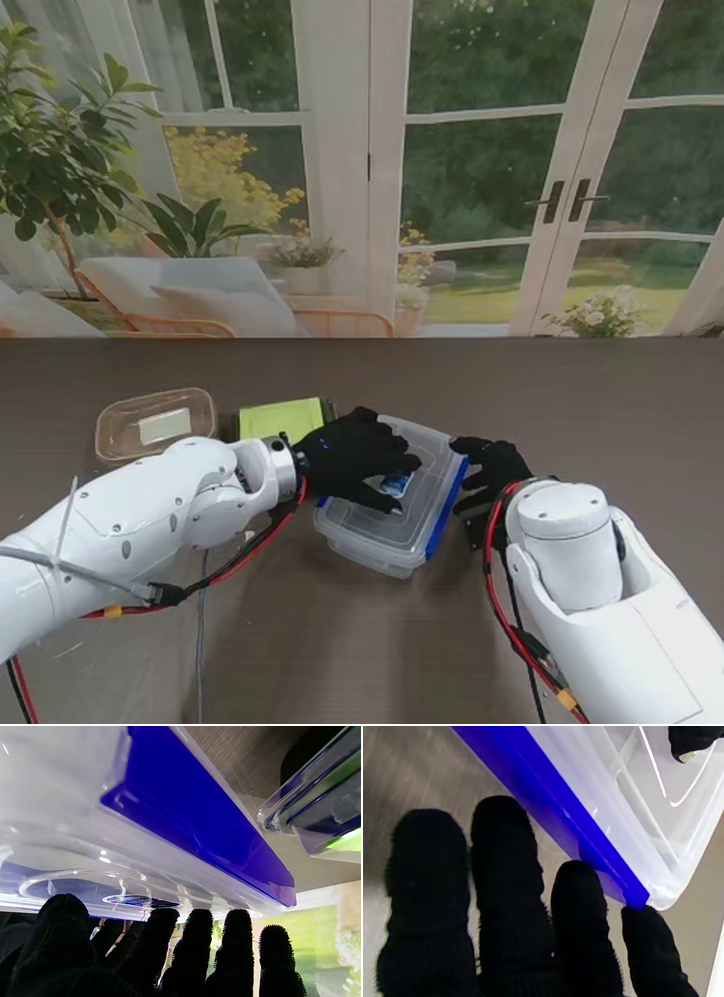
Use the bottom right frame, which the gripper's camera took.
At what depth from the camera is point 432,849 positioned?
8.1 centimetres

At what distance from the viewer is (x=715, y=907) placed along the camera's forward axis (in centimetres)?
43.7

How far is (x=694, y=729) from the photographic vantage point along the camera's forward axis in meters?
0.13

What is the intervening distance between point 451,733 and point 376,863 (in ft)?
0.19

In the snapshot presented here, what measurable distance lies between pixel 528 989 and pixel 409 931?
0.02 metres

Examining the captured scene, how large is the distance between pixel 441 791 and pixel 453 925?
10.0 centimetres

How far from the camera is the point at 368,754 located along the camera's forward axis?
14.3 centimetres

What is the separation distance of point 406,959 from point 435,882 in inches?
0.55

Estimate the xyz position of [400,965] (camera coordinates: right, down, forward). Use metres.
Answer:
(-0.025, 0.018, 0.076)

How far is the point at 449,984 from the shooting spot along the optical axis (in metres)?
0.07

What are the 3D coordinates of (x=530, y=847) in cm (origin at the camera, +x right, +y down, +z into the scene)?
(-0.2, -0.3, 8.8)

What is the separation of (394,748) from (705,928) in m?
0.39

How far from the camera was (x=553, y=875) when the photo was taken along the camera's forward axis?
22.7cm

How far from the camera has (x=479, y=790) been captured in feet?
0.59

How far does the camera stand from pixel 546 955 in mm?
80

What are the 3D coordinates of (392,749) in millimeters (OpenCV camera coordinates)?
(-55, -42, 148)

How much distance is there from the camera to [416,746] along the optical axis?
15.4 cm

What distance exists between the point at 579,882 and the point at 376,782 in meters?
0.09
